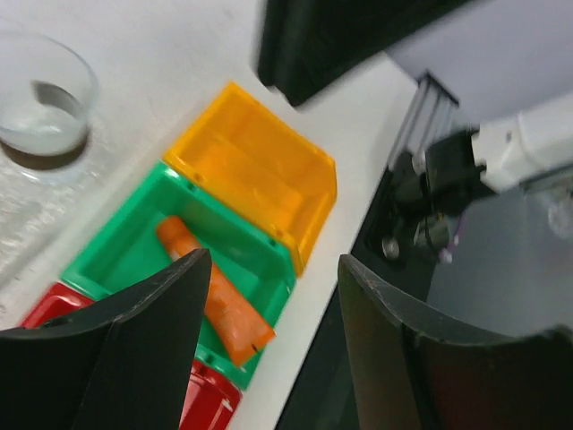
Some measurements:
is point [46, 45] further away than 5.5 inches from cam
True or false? true
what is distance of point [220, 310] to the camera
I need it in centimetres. 31.9 centimetres
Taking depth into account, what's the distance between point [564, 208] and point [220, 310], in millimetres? 788 millimetres
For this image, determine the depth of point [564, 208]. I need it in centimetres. 74.3 centimetres
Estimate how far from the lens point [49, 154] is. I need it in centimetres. 27.1 centimetres
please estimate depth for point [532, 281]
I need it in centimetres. 61.7 centimetres
